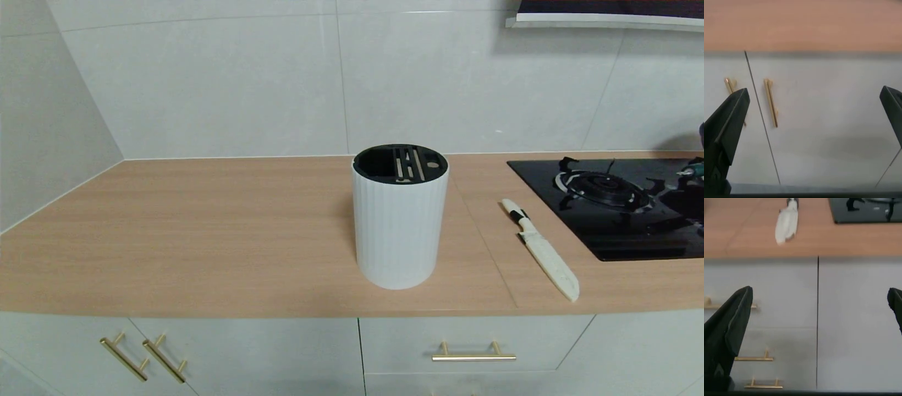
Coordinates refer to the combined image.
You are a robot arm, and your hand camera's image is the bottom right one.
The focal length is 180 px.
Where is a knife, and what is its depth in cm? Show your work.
Pixel: (787, 222)
Opposite edges: (777, 220), (797, 222)
Size in the image = √((797 - 777)² + (222 - 220)²) = 20 px
True size ≈ 4.0 cm
Depth = focal length × true size / size in the image = 180 × 4.0 / 20 = 36.0 cm
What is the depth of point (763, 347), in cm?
56.5
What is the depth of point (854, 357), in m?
0.633
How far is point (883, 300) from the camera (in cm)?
40.4
